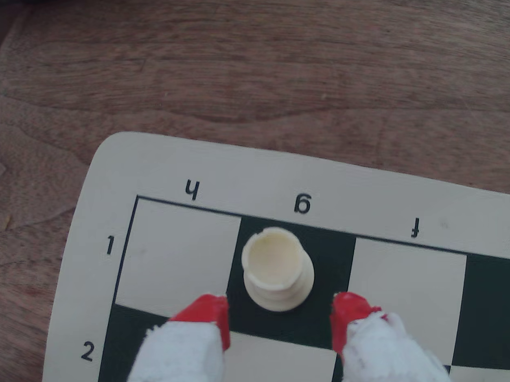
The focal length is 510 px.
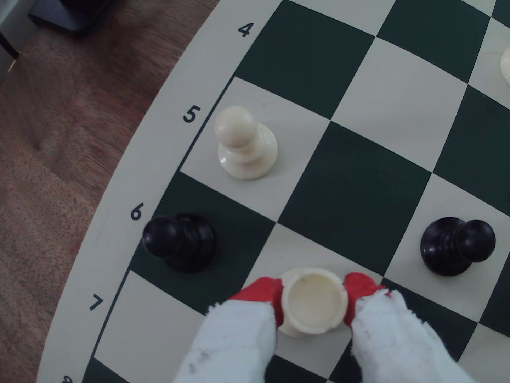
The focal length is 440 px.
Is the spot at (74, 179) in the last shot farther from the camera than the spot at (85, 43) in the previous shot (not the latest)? No
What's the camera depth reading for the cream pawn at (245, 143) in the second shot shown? About 11.7 cm
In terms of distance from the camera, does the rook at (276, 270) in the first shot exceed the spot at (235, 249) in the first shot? No
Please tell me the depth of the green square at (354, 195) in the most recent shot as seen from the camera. About 13.5 cm
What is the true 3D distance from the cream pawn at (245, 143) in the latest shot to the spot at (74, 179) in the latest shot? About 7.5 cm
